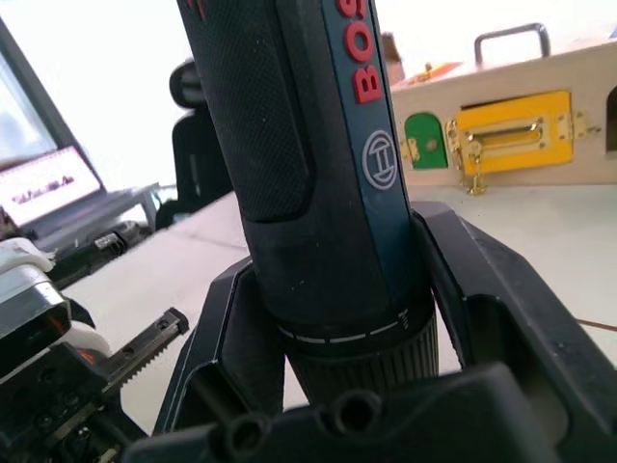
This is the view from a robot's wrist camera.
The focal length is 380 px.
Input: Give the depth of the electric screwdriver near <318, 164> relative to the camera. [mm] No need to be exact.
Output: 63 mm
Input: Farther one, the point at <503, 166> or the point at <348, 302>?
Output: The point at <503, 166>
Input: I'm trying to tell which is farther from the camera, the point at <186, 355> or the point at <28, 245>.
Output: The point at <28, 245>
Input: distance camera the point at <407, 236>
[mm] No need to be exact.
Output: 72 mm
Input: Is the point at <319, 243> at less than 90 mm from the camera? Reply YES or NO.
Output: YES
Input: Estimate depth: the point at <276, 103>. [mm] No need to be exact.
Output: 61 mm
